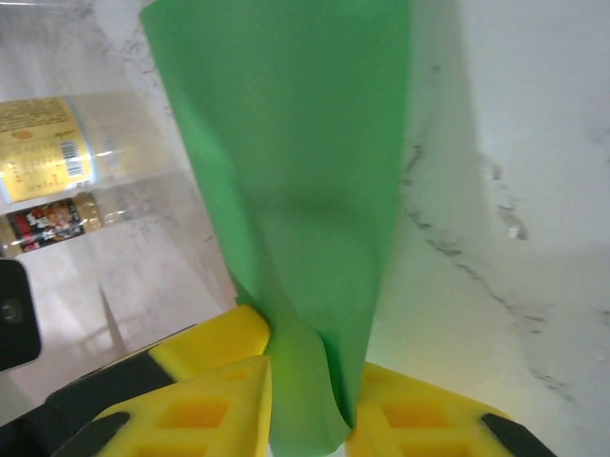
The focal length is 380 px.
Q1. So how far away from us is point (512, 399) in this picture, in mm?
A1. 72 millimeters

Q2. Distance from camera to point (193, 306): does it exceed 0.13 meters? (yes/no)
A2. yes

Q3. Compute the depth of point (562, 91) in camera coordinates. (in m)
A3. 0.050 meters

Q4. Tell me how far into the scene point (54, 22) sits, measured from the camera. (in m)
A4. 0.246 meters

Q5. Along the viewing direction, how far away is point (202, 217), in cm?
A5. 16.0 centimeters

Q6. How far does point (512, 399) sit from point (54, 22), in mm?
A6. 319 millimeters

